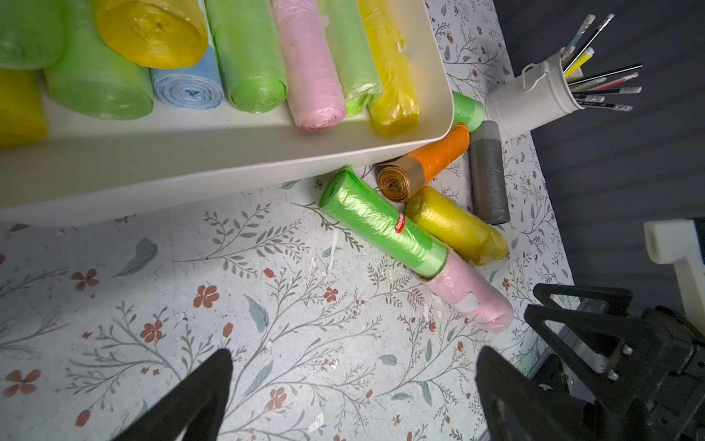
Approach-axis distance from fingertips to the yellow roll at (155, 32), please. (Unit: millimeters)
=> 102 mm
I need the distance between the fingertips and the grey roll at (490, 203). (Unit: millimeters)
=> 332 mm
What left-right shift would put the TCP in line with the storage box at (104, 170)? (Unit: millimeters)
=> left 165 mm
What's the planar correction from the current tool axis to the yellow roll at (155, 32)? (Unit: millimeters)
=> left 108 mm; up 113 mm
